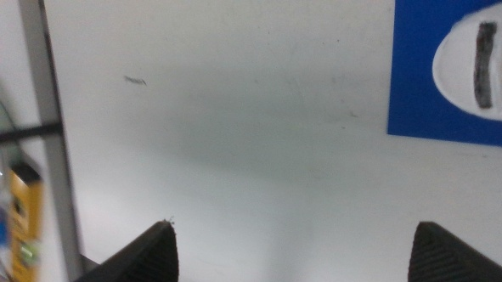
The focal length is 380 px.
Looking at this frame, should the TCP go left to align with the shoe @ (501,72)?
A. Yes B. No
B

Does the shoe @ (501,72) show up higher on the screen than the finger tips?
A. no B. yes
B

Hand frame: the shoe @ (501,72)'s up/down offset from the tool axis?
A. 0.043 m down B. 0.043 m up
B

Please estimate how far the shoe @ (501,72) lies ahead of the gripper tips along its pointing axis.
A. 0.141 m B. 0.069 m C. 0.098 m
C

